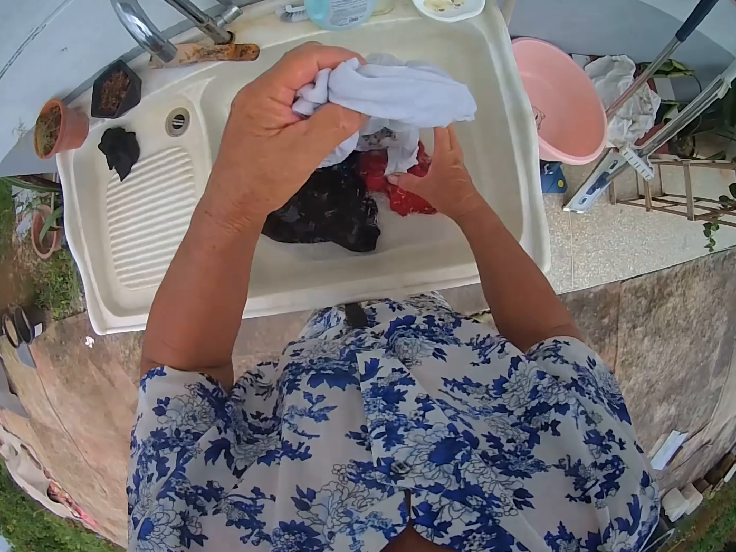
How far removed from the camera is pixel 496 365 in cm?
28.8

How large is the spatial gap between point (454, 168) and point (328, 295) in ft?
1.036

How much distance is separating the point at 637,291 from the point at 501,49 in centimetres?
172.8

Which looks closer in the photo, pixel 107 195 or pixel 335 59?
pixel 335 59

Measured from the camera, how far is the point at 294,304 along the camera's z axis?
1.908 ft

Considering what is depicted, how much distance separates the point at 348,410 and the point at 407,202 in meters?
0.511

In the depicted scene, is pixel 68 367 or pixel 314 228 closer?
pixel 314 228

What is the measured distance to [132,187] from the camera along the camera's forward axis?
0.587 meters

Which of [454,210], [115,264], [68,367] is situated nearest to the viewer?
[454,210]

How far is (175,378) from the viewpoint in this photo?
0.732ft

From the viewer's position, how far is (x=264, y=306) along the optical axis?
56.0 cm

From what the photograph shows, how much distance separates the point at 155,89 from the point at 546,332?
788 millimetres

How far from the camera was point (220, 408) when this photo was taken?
23.4 cm

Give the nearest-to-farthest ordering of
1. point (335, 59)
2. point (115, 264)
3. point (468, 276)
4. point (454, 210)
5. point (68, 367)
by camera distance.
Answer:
point (335, 59) → point (454, 210) → point (468, 276) → point (115, 264) → point (68, 367)

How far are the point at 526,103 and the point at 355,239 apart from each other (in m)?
0.435

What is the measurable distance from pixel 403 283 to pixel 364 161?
27.4 centimetres

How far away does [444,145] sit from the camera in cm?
39.5

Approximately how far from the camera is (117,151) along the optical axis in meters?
0.558

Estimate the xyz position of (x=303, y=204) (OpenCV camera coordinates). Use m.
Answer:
(-0.122, -0.138, 0.605)

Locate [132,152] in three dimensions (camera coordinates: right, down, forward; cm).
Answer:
(-52.9, -28.3, 55.7)

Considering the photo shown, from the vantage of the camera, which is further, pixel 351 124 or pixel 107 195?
pixel 107 195

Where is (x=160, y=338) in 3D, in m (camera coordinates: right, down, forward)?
(-0.172, 0.053, 0.228)

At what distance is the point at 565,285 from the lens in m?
1.357
